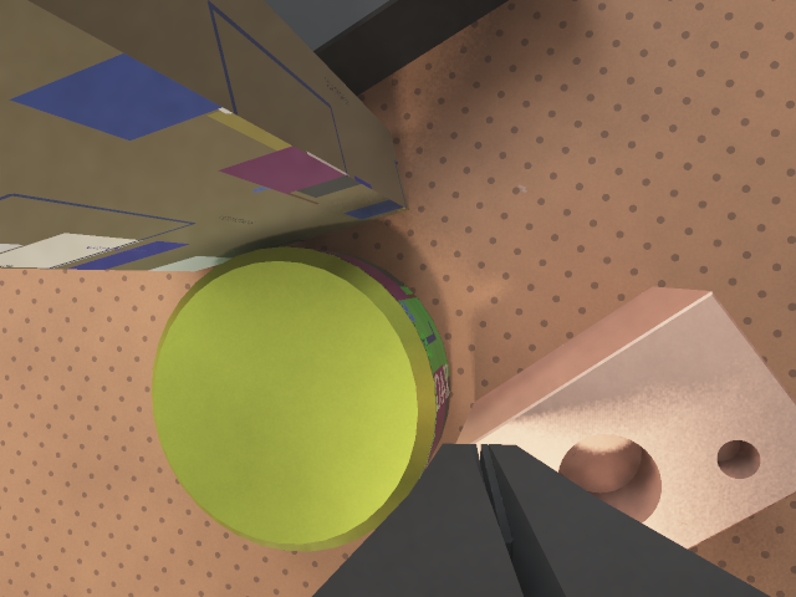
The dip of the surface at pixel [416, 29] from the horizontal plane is 90 degrees.
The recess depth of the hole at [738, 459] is 1 centimetre.
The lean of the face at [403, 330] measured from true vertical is 46 degrees.
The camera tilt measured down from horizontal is 76 degrees.
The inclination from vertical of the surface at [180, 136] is 0 degrees.
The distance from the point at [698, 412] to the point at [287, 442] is 10 centimetres.
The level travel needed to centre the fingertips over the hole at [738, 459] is 5 centimetres.
